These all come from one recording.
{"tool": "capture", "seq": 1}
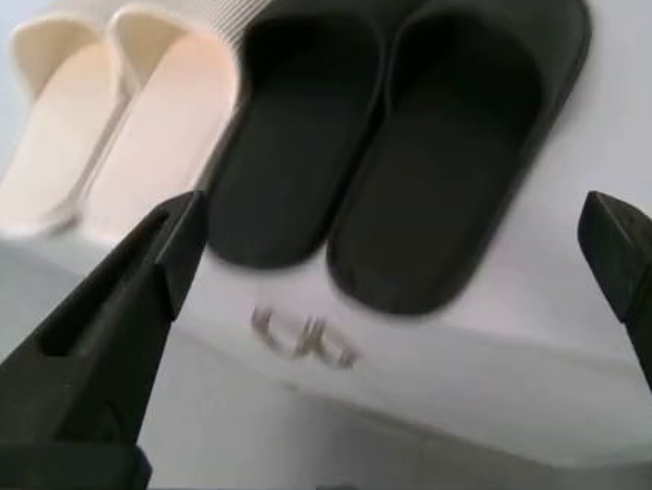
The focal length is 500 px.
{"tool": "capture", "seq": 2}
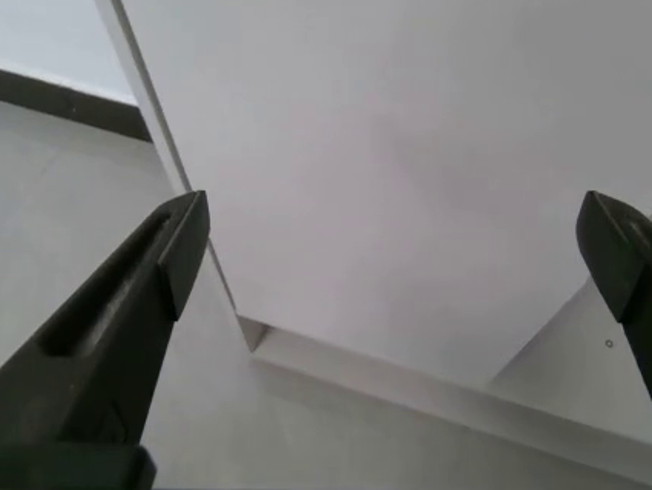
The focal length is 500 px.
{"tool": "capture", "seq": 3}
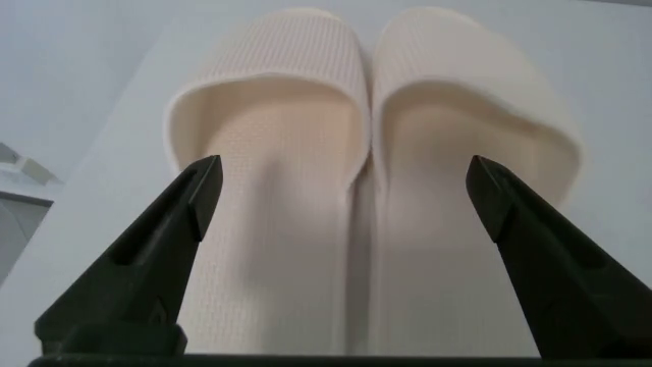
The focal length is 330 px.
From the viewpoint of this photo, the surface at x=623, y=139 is 6.8 in away.
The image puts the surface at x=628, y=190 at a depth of 6.2 in.
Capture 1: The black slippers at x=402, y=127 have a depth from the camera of 11.9 in.
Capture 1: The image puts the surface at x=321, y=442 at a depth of 41.4 in.
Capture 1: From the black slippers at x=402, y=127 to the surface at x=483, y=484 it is 33.0 in.
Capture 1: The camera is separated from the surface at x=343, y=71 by 12.9 in.
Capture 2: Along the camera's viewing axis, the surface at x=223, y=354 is 25.5 in out.
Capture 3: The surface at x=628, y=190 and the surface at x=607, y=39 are 4.6 in apart.
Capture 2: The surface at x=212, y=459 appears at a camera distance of 23.3 in.
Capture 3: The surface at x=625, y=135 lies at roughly 6.9 in from the camera.
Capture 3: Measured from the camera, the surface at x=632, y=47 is 8.3 in away.
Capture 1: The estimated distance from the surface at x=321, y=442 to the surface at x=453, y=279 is 34.6 in.
